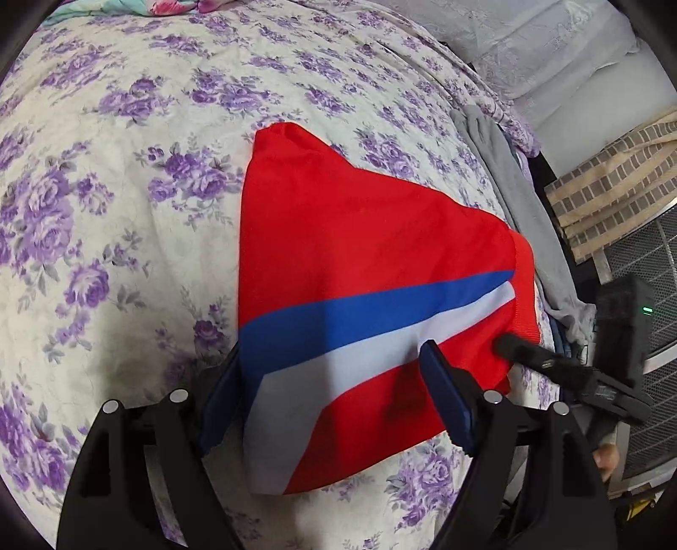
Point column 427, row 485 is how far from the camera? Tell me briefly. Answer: Point column 427, row 485 sits 126 mm from the camera.
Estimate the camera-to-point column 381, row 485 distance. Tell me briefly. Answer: The estimated depth of point column 381, row 485 from the camera is 112 mm.
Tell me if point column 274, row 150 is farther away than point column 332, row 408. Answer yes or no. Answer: Yes.
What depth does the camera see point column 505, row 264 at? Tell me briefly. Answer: Point column 505, row 264 sits 156 mm from the camera.
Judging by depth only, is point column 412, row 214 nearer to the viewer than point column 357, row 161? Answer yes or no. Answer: Yes.
